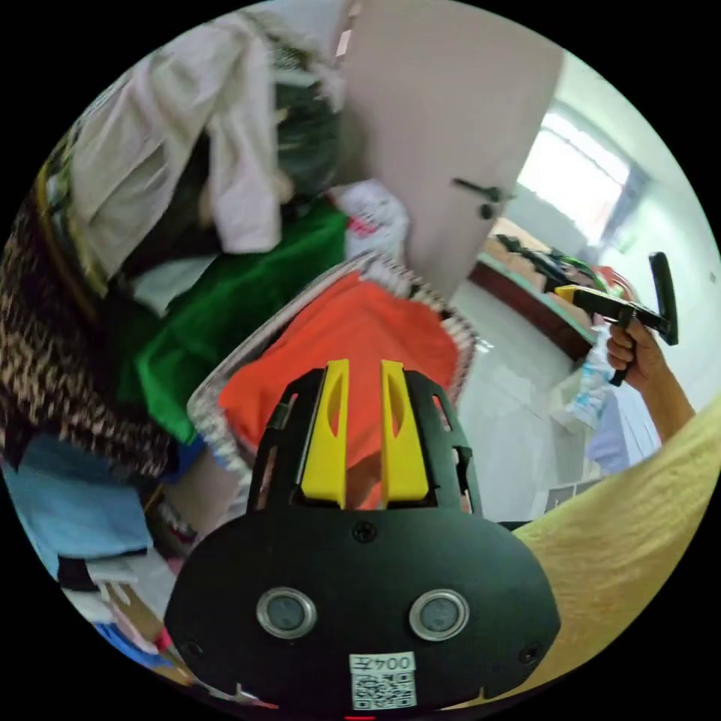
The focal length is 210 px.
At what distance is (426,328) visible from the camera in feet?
2.033

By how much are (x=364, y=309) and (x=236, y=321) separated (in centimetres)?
38.6

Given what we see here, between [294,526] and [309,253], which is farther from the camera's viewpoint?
[309,253]

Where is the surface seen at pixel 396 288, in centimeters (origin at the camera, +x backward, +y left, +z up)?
(-66.9, -11.1, 25.6)

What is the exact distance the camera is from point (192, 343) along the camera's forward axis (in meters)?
0.473

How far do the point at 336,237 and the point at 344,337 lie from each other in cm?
39.8

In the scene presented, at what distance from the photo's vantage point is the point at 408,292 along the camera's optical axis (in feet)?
2.174

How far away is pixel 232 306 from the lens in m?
0.518

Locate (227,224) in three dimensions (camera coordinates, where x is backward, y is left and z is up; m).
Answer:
(-0.374, 0.322, 0.335)

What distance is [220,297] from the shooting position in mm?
468

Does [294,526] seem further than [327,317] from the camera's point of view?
No

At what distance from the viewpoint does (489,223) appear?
0.780m

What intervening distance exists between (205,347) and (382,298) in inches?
21.77

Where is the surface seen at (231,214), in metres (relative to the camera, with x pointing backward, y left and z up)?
(-0.364, 0.308, 0.354)

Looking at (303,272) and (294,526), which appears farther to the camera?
(303,272)

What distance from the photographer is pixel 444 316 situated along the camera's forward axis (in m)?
0.643

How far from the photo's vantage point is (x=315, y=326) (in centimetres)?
55.7

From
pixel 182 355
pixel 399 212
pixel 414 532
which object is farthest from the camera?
pixel 399 212

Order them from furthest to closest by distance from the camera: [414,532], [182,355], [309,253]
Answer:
[309,253] → [182,355] → [414,532]

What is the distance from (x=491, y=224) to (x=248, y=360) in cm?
116.8

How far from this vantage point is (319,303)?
572 mm

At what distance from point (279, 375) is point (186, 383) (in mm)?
307

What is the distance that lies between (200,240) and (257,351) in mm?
332
